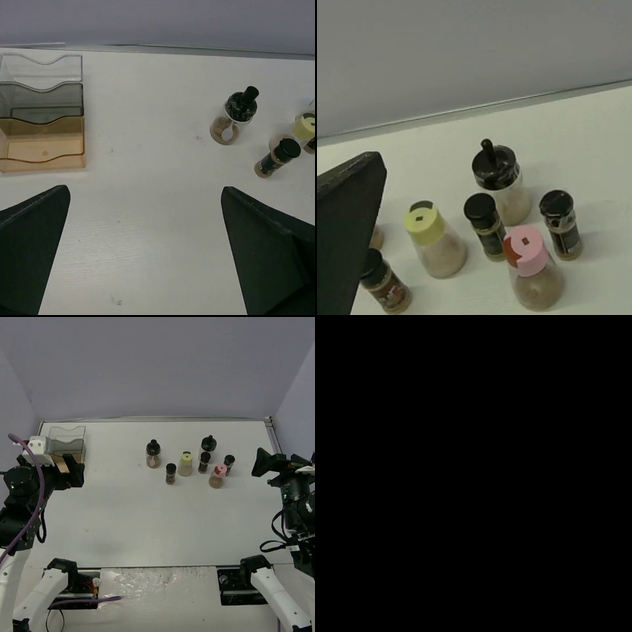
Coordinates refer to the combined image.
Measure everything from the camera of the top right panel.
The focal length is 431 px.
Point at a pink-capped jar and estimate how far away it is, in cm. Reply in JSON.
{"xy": [532, 266], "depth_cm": 47.0}
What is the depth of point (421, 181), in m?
0.726
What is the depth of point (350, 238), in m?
0.120
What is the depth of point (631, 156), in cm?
67.1
